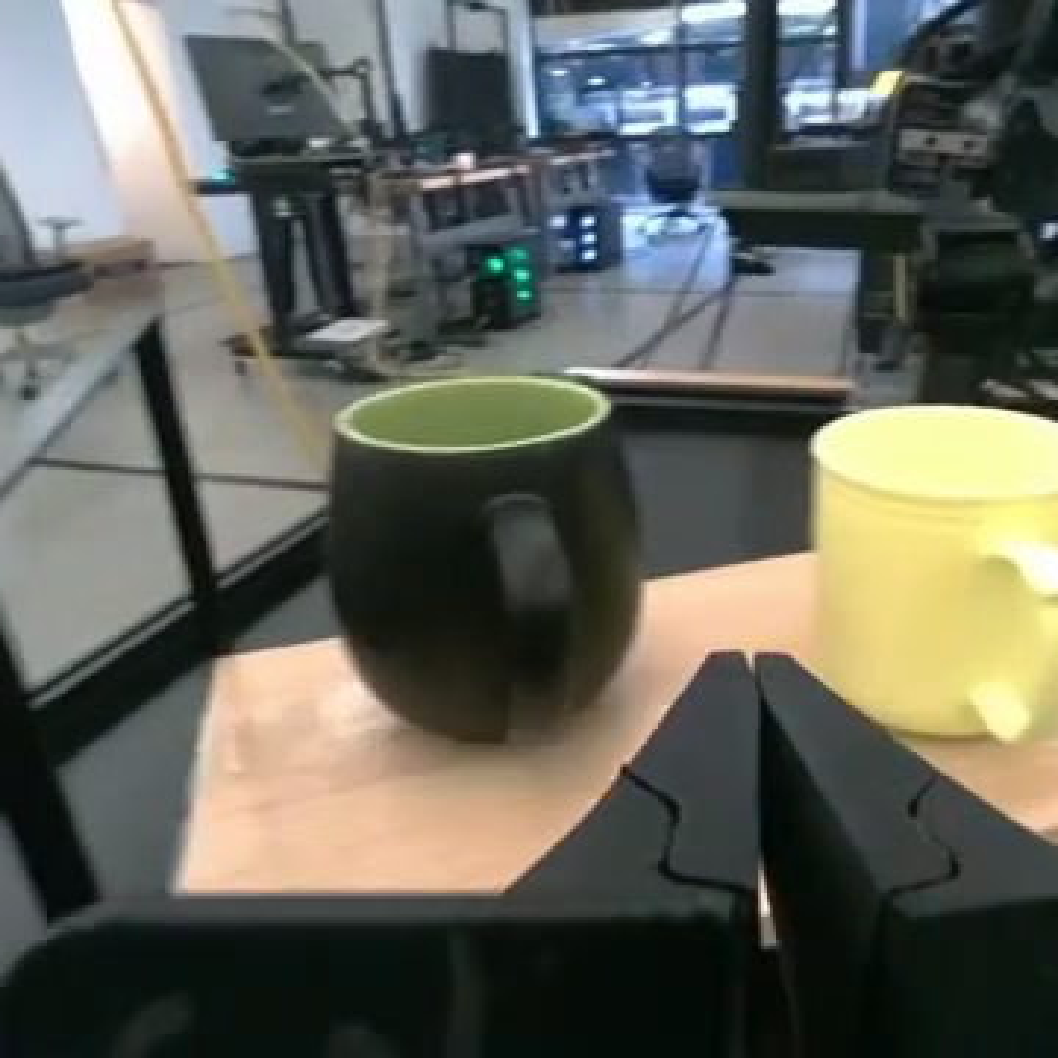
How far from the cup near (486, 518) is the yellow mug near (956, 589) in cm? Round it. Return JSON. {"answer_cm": 14}
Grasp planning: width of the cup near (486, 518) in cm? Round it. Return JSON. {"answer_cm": 10}
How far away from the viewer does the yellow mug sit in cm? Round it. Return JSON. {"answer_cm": 28}
